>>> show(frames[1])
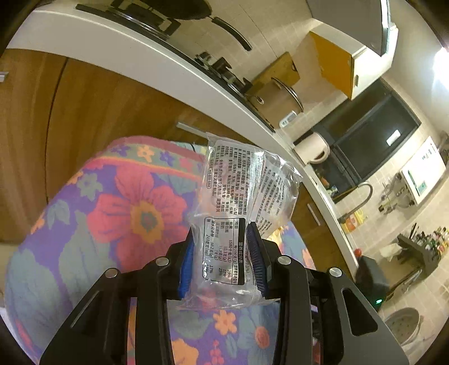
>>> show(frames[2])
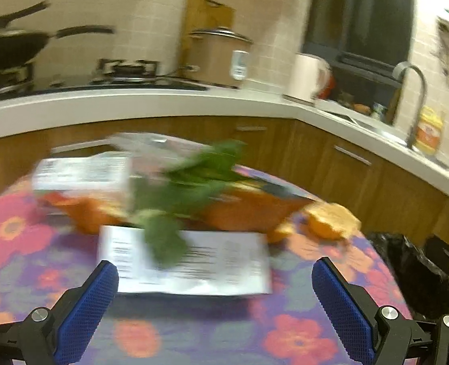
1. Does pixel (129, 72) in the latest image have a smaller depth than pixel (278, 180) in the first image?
no
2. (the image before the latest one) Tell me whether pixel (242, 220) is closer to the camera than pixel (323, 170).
yes
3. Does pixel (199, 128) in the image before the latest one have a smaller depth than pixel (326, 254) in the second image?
no
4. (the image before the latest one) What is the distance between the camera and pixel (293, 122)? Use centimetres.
129.3 centimetres
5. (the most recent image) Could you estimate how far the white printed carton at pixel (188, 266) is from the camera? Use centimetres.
19.5 centimetres
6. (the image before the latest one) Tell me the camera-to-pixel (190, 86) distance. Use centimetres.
24.0 centimetres
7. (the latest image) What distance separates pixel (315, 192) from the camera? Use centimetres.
92.9 centimetres
